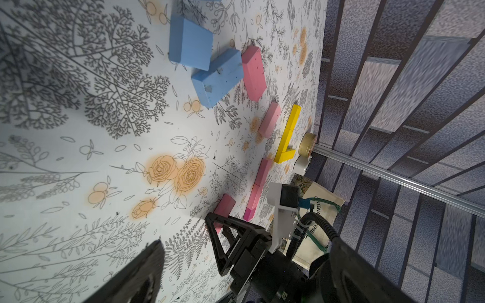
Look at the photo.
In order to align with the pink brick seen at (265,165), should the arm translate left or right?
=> Right.
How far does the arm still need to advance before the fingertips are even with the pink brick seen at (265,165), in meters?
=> 0.263m.
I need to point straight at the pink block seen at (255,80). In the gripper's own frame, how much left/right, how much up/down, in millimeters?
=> 13mm right, 64mm up.
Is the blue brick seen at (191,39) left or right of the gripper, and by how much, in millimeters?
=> 40mm left.
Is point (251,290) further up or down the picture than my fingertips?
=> Down.
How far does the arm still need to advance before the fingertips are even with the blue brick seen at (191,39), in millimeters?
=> 88mm.
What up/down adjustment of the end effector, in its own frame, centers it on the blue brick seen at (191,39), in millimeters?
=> 100mm up.
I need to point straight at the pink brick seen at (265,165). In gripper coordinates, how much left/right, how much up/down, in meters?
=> 0.046m right, 0.112m down.
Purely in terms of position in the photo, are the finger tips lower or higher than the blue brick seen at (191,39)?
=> Lower.
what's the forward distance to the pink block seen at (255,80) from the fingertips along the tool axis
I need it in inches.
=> 6.9in.
